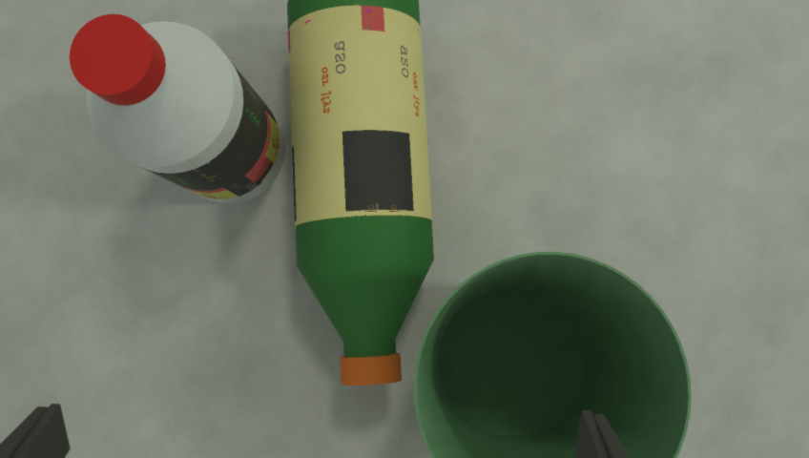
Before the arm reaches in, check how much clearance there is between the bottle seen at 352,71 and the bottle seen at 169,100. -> Around 11 mm.
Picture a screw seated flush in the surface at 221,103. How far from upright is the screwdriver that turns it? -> Around 58 deg.
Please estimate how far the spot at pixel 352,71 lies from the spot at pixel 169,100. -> Around 91 mm.
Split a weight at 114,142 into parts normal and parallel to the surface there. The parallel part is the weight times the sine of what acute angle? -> Around 58 deg.
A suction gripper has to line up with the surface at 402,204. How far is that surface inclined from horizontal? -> Around 38 deg.
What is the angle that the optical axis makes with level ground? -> Around 83 deg.
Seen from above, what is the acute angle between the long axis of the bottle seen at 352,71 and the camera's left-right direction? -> Around 87 deg.
